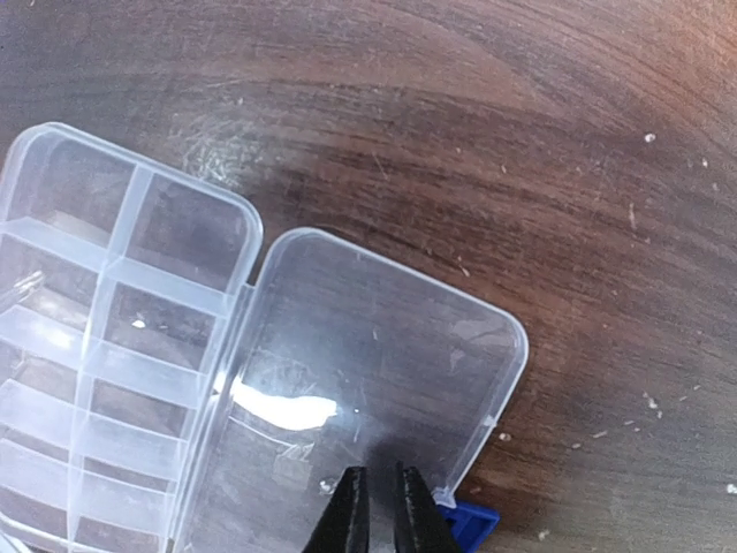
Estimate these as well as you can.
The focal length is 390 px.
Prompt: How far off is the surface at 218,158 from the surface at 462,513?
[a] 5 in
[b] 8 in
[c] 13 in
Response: [a] 5 in

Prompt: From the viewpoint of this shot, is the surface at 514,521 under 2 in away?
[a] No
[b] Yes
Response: [a] No

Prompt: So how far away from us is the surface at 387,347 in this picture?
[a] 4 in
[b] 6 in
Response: [a] 4 in

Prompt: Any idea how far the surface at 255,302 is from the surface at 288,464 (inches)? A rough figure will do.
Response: 2 in

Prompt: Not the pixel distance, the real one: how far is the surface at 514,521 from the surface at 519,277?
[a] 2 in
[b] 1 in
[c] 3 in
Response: [c] 3 in

